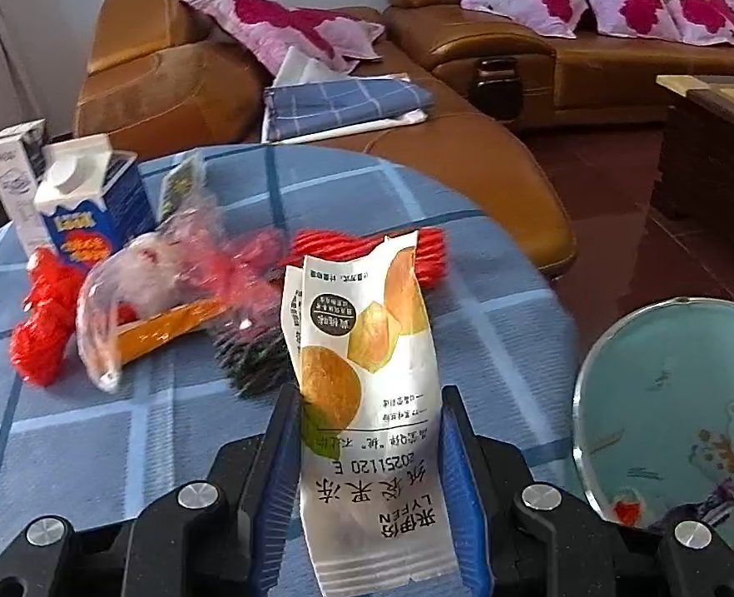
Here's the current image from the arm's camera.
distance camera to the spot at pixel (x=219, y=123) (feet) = 3.7
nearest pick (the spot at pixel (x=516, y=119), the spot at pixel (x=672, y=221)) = spot at pixel (x=672, y=221)
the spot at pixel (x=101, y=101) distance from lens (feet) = 3.4
